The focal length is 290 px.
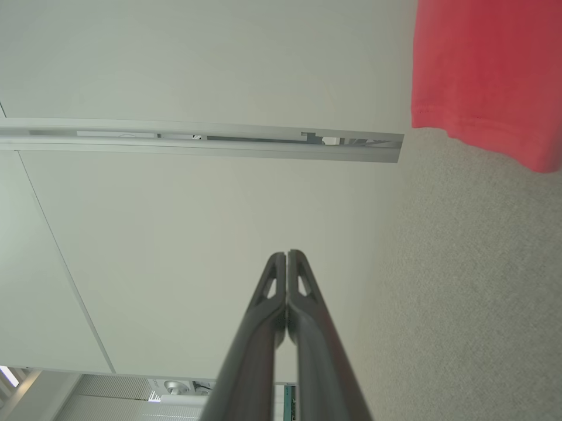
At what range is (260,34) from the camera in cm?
65.2

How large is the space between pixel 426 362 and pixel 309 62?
63.0 centimetres

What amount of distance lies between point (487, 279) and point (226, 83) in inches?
26.28

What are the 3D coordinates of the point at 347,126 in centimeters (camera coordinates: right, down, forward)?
(16.3, -20.8, 72.3)

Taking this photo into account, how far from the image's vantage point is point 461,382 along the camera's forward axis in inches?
8.54

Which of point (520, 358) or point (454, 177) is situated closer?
point (520, 358)

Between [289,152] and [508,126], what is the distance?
62.3 centimetres

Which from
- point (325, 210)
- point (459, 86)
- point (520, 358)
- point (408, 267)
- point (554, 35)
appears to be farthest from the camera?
point (325, 210)

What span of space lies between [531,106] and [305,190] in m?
0.654

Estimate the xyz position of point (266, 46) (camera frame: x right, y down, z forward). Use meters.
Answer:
(-0.033, -0.362, 0.661)

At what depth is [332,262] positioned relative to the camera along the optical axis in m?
0.884

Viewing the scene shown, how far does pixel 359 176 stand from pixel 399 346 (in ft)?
1.661

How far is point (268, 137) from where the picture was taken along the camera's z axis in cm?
74.5

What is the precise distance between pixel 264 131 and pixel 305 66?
0.173m

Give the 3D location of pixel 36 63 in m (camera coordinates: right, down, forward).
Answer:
(-0.503, -0.302, 0.599)

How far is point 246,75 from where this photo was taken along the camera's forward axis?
68.9 centimetres

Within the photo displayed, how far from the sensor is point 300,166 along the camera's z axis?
2.525ft

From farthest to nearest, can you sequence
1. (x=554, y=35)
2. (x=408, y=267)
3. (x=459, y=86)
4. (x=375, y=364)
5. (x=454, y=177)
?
(x=375, y=364) > (x=408, y=267) > (x=454, y=177) > (x=459, y=86) > (x=554, y=35)

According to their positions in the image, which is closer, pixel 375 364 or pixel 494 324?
pixel 494 324

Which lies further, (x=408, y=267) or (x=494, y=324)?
(x=408, y=267)

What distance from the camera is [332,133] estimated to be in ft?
2.404

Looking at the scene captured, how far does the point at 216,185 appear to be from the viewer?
72.2 centimetres

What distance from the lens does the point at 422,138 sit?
1.047 feet
